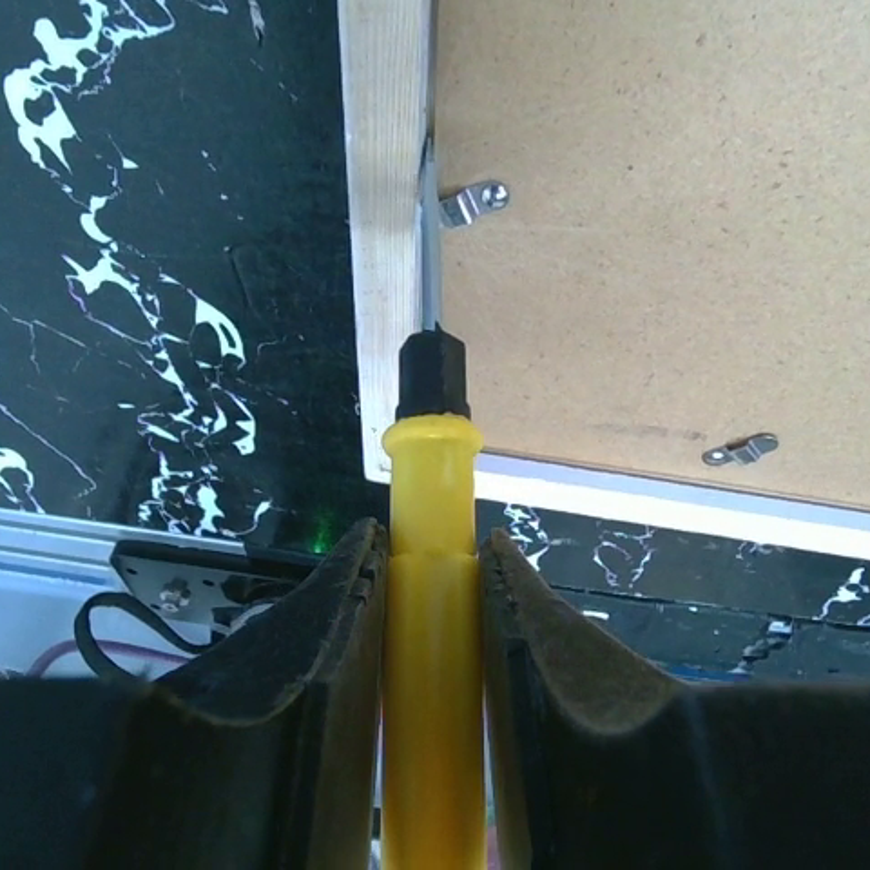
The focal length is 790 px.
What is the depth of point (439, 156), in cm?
17.5
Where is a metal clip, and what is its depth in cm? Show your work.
Location: (473, 200)
Endpoints: (440, 212), (507, 195)
Apparent size = √((507 - 440)² + (212 - 195)²) = 69 px
True size ≈ 1.6 cm
Distance = focal length · true size / apparent size = 790 · 1.6 / 69 = 18.3 cm
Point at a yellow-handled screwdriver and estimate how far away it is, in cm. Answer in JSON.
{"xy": [434, 492], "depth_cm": 12.3}
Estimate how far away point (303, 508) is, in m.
0.323
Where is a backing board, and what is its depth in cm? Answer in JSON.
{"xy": [850, 254], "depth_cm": 17.5}
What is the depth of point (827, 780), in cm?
3.1
